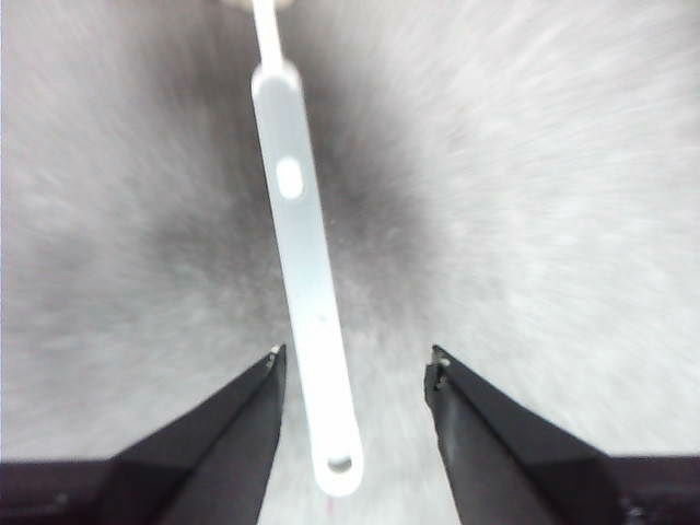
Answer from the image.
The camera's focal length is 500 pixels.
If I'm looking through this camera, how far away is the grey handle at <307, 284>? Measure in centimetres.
19.3 cm
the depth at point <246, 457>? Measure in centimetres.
9.8 cm
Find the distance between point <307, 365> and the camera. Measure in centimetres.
19.4 cm
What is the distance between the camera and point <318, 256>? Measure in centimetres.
19.3 cm
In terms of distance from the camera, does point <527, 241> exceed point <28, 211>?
yes
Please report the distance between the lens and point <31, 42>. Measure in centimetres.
20.3 cm
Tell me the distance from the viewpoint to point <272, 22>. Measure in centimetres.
21.9 cm
